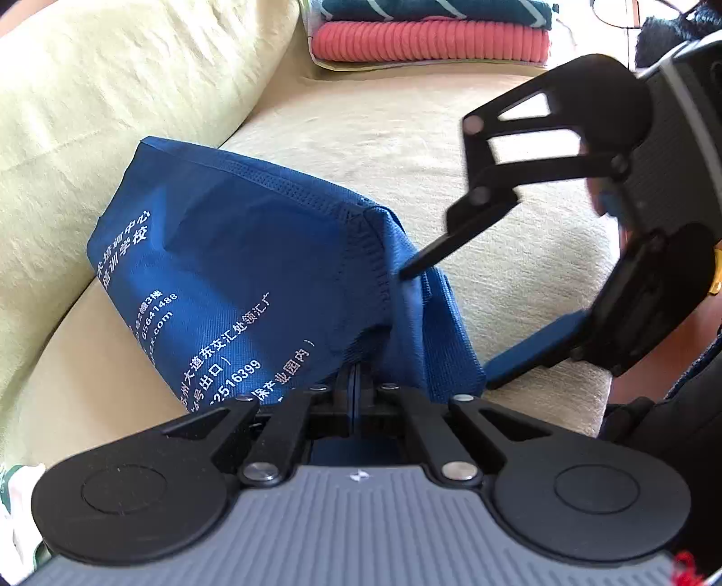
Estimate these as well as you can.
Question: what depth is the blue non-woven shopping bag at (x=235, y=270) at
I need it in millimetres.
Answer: 220 mm

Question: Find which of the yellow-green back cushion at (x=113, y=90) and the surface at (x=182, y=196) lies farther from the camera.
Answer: The yellow-green back cushion at (x=113, y=90)

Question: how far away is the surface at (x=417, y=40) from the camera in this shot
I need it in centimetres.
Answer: 55.1 cm

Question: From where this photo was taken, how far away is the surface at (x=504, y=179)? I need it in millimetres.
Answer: 139 mm

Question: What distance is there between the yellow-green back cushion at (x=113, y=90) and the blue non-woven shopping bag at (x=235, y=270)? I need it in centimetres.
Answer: 46.3 cm

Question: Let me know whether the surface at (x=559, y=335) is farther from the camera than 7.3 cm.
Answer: Yes

